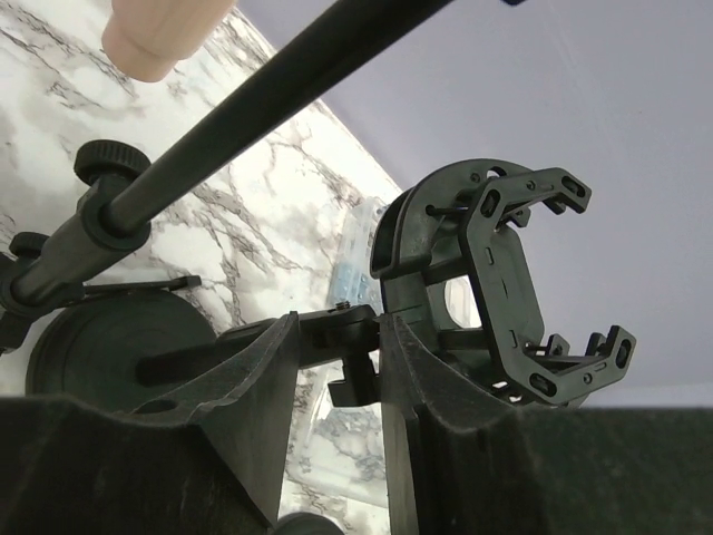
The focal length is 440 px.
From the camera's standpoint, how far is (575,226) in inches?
22.50

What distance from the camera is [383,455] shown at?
414 mm

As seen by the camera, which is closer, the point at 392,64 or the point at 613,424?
the point at 613,424

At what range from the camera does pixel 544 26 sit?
0.390 metres

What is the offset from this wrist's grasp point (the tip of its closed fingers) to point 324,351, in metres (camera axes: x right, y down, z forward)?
(-0.006, 0.009, 0.003)

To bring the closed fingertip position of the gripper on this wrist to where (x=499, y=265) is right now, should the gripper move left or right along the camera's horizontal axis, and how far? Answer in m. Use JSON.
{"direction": "right", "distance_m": 0.056}

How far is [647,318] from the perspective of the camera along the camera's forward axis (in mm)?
693

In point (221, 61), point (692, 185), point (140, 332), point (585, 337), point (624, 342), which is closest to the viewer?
point (624, 342)

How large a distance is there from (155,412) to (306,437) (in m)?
0.303

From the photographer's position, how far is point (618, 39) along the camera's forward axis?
15.24 inches

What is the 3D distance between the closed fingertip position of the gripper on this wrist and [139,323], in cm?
16.7

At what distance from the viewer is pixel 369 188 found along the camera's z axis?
1.688 feet

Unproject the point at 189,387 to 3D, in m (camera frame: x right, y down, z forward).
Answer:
(-0.034, 0.023, 0.086)

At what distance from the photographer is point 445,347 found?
0.500 ft

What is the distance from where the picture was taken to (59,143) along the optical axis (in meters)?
0.267

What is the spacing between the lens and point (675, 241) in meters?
0.557

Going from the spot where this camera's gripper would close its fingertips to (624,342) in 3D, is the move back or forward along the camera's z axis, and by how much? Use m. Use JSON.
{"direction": "forward", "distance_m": 0.025}

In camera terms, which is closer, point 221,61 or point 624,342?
point 624,342

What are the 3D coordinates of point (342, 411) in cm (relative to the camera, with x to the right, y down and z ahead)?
(-1.5, 12.4, 38.9)

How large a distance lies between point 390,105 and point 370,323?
15.48 inches

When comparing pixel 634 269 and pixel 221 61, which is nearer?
pixel 221 61

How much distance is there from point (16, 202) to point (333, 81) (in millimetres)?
252

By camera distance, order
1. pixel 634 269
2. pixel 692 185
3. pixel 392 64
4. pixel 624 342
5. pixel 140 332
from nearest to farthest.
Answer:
pixel 624 342 → pixel 140 332 → pixel 392 64 → pixel 692 185 → pixel 634 269

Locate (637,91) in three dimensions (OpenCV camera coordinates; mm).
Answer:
(270, -176, 419)

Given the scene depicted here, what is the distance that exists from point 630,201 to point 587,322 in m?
0.278

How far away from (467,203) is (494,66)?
0.327m

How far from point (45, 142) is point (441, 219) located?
24.8cm
